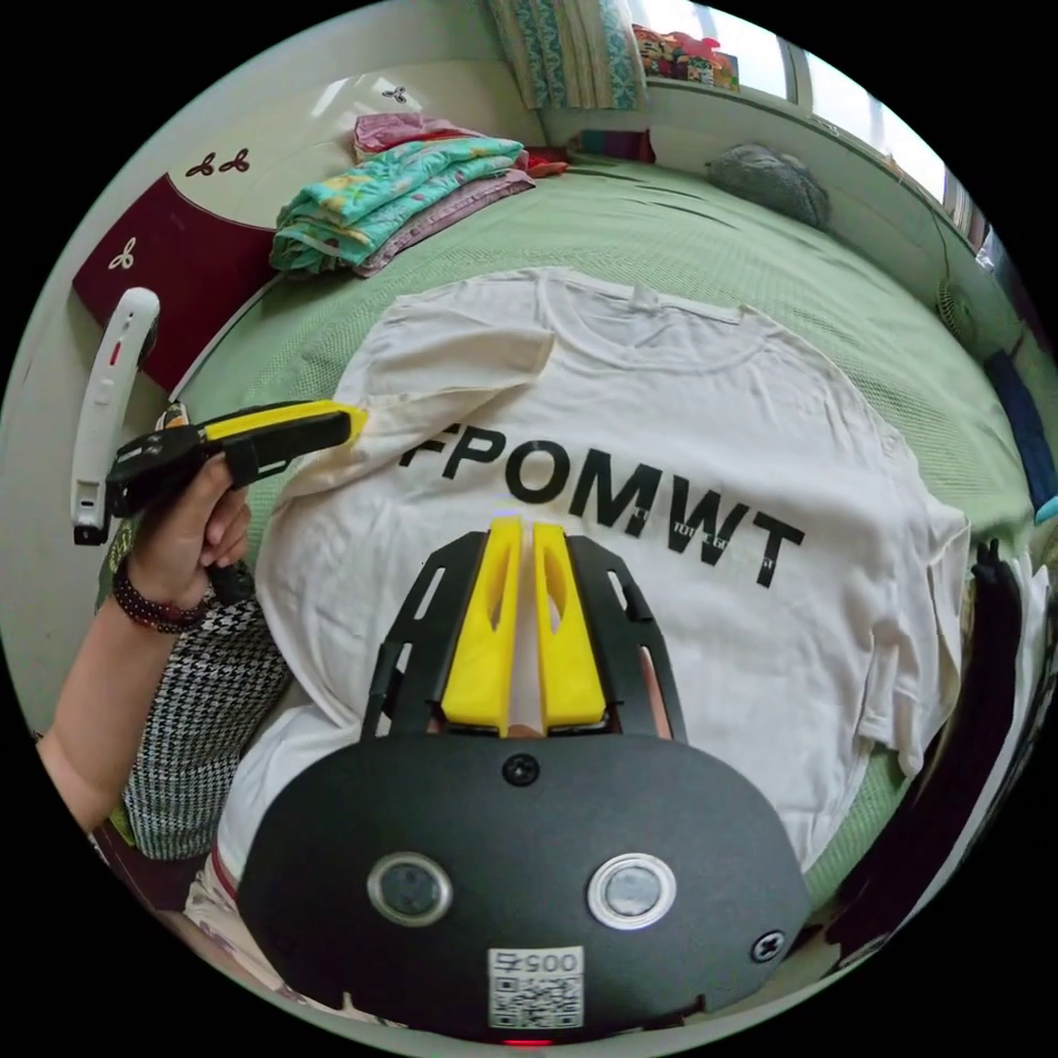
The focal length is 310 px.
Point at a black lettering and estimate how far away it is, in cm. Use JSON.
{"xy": [645, 483], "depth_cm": 16.5}
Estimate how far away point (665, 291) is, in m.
0.226
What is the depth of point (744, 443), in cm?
16.9
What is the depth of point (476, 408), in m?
0.205
